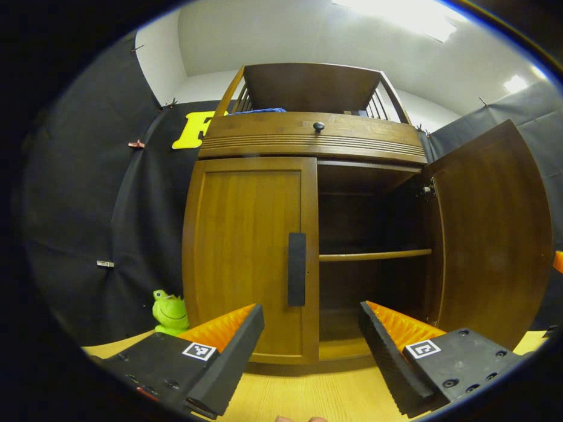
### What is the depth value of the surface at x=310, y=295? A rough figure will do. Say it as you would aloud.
thirty-three centimetres

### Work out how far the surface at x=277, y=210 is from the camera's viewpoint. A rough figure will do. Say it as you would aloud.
thirty-seven centimetres

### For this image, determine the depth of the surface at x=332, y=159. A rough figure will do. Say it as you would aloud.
forty-one centimetres

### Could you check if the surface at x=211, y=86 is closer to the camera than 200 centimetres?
yes

